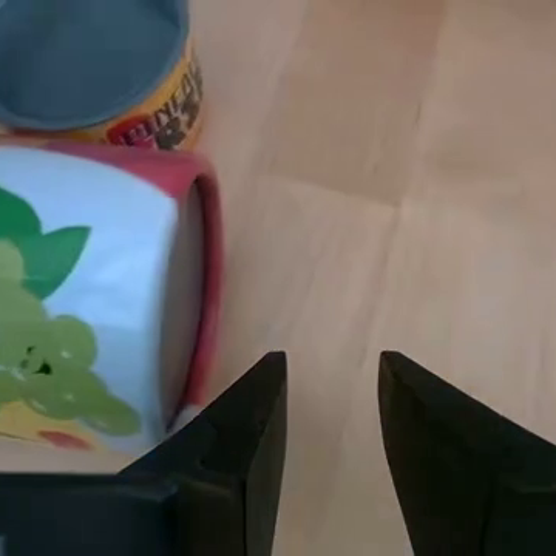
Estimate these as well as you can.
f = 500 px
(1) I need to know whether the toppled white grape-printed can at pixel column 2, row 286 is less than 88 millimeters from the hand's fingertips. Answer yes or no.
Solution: Yes.
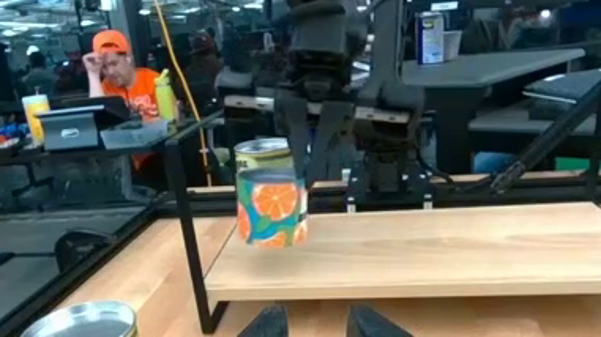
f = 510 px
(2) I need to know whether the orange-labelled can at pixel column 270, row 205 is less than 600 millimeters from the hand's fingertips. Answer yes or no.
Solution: Yes.
